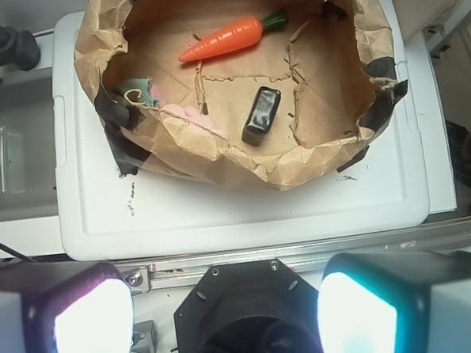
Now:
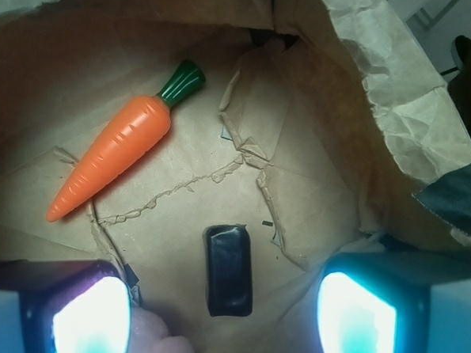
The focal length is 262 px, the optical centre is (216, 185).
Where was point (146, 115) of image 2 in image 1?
[251, 26]
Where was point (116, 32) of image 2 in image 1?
out of view
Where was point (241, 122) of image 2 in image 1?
[298, 54]
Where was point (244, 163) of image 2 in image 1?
[291, 77]
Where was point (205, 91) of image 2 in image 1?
[284, 31]
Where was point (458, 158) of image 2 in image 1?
[383, 54]
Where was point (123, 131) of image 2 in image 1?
[237, 29]
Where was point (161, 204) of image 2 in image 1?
[236, 81]
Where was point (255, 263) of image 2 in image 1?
[275, 133]
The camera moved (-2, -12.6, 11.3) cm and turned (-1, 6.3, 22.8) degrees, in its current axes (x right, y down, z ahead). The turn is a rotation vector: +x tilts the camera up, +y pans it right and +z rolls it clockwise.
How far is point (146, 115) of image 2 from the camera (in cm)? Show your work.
In image 1: (251, 26)
Lens distortion: too large to triangulate
Estimated depth ≈ 14.7 cm
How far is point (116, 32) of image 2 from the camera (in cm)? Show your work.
In image 1: out of view, so can't triangulate
Estimated depth ≈ 14.8 cm
